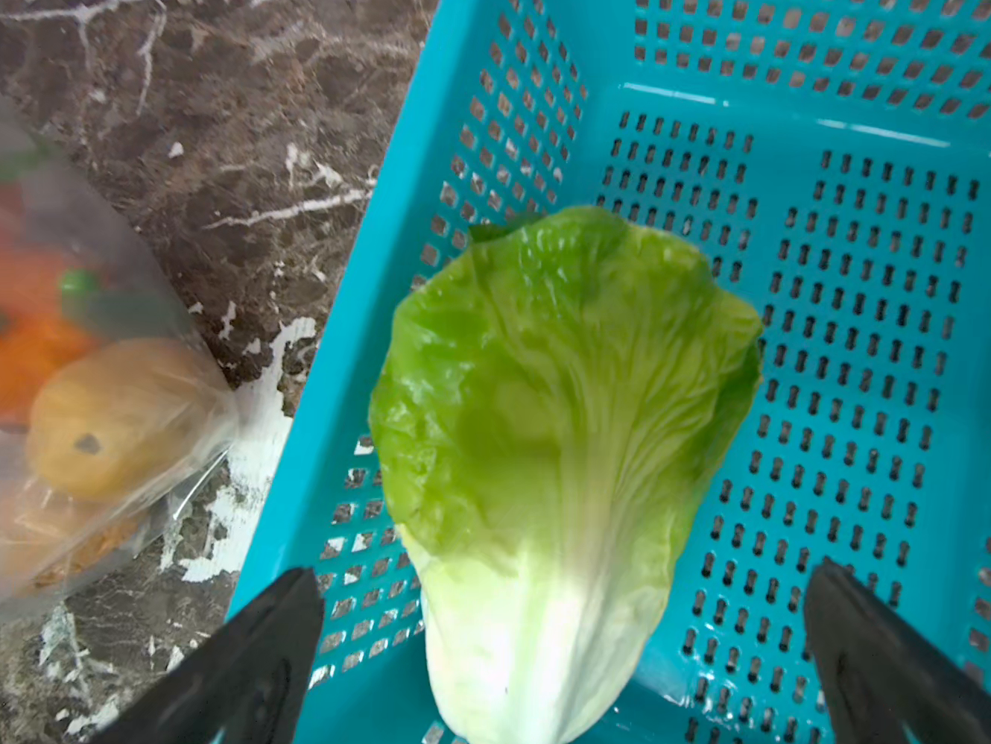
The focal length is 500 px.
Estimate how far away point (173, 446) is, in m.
0.21
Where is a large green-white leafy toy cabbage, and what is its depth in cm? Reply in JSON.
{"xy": [565, 392], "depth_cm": 14.0}
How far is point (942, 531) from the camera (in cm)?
20.3
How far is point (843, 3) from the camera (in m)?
0.20
